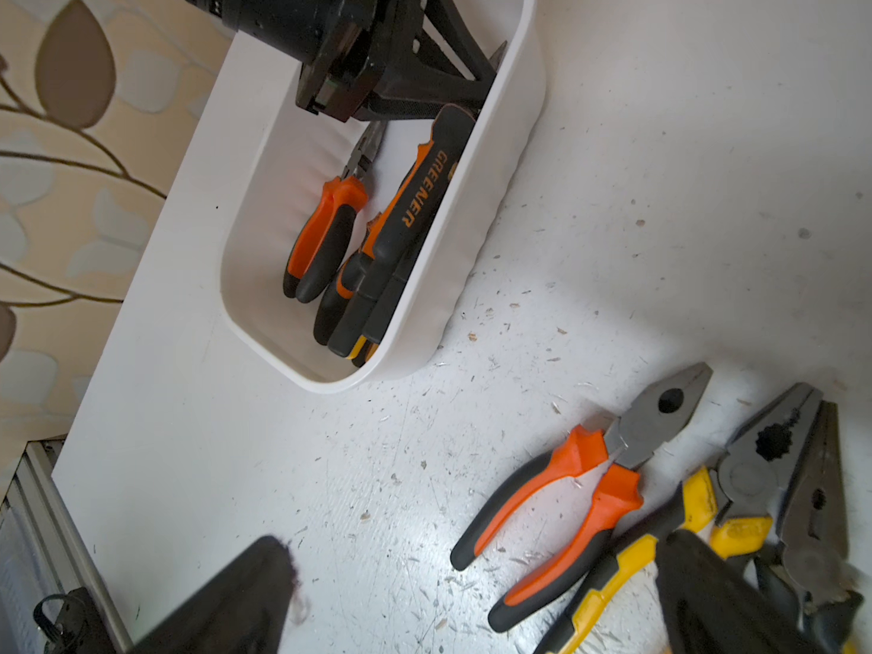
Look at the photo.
how much to nudge the hand left or right for the pliers @ [661, 411]

Close to 3.5 inches to the right.

The pliers @ [661, 411] — how far ahead of the fingertips along the approach axis?

That'd be 3.5 inches.

